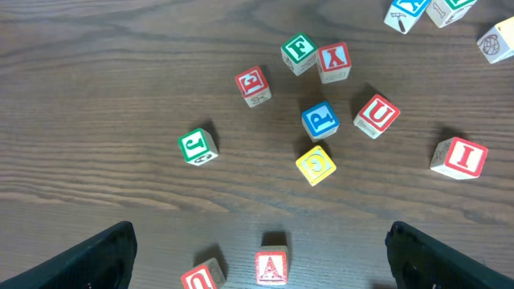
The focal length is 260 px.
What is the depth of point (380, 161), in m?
0.278
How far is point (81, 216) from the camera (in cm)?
32.6
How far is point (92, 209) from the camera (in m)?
0.325
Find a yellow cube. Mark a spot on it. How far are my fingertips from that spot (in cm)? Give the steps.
Where the fingertips would meet: pixel (256, 237), depth ≈ 9.5 cm
Yellow cube: pixel (316, 164), depth ≈ 25.9 cm
Ahead = object depth - fingertip depth = 25.9 - 9.5 = 16.4 cm
Right of the fingertips ≈ 5.8 cm
Down from the fingertips ≈ -1.5 cm
Straight-line distance = sqrt(ahead^2 + right^2 + down^2) = sqrt(16.4^2 + 5.8^2 + (-1.5)^2) = 17.5 cm
